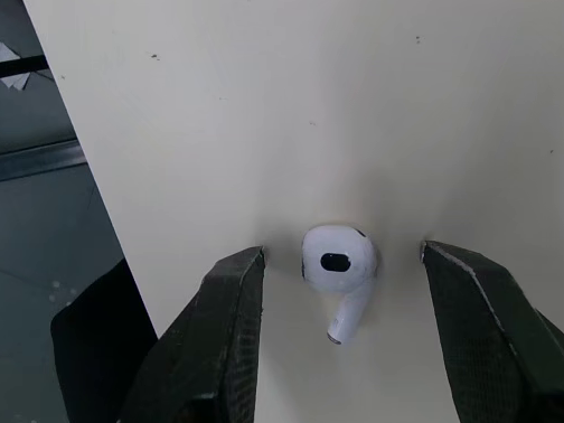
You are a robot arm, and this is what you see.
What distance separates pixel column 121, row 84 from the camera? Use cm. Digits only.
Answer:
10.0
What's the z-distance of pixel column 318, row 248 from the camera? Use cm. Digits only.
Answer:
10.1
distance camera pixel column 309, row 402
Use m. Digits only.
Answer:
0.117
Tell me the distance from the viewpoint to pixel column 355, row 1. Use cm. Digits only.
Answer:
8.6
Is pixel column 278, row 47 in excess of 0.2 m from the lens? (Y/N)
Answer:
N
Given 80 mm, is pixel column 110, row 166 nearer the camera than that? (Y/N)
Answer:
N
